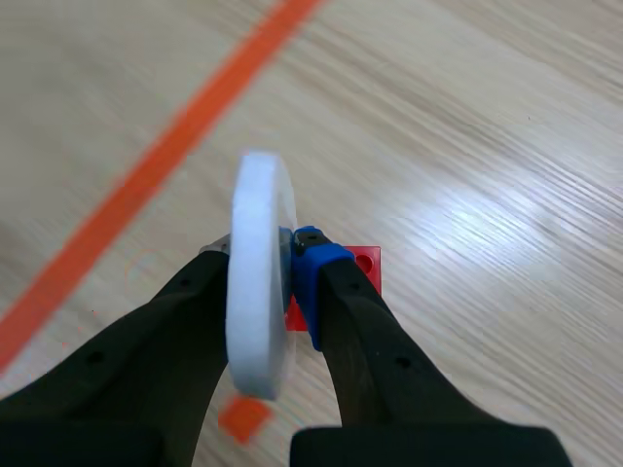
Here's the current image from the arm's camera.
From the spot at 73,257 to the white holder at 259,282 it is 6.4in.
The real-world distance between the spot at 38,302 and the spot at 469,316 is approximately 8.6in.
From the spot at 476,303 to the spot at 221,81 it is 7.3in.
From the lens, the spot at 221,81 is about 8.6in away.
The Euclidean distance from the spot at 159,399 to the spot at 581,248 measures 8.1in.
